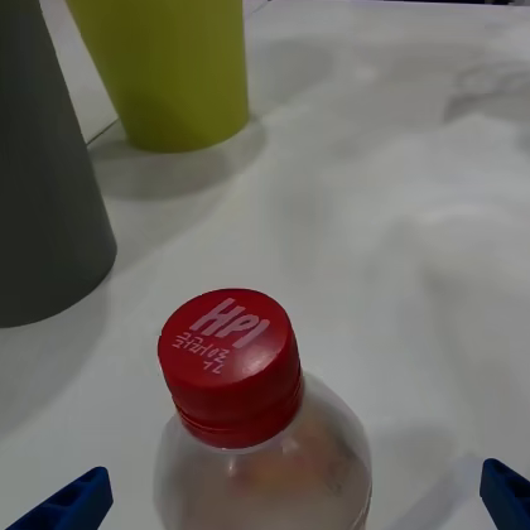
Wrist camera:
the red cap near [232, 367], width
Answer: Around 2.8cm.
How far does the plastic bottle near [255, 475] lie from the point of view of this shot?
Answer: Around 12.3cm.
